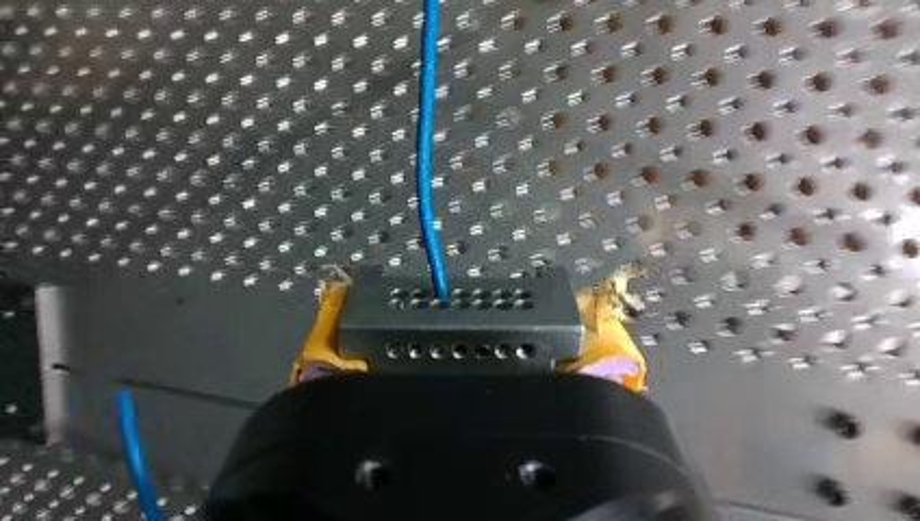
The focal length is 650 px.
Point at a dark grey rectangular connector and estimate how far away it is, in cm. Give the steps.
Location: (506, 328)
Opposite edges: (341, 320), (580, 320)
Size in the image = 580 - 341 = 239 px
Actual size ≈ 4.2 cm
Depth = focal length × actual size / size in the image = 650 × 4.2 / 239 = 11.4 cm
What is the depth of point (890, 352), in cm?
25.9
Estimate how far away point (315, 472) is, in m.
0.07
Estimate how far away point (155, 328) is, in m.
0.36
